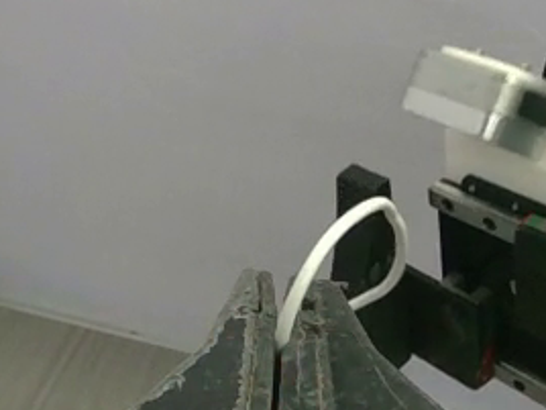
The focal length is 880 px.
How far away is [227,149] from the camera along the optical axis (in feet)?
2.59

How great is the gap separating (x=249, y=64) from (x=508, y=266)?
1.423 feet

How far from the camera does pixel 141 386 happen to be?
824 mm

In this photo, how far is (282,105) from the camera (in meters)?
0.75

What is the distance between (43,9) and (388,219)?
499 millimetres

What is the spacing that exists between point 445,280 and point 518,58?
37.4 cm

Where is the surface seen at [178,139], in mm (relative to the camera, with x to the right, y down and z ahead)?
(-84, -59, 795)

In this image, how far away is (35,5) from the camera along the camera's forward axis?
75.1cm

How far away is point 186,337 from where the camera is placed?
35.64 inches

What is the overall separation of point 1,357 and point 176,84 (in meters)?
0.31

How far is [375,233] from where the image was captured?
35.3cm

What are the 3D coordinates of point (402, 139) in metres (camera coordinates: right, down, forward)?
(0.111, -0.056, 0.746)

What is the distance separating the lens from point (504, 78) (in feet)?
0.93

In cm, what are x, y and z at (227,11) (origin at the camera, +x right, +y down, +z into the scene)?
(-3.7, -15.8, 71.7)

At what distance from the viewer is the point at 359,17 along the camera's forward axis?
696 mm

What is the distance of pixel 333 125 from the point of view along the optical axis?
0.75 metres

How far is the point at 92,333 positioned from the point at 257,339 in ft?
2.59

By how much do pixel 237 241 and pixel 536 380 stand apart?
0.51m
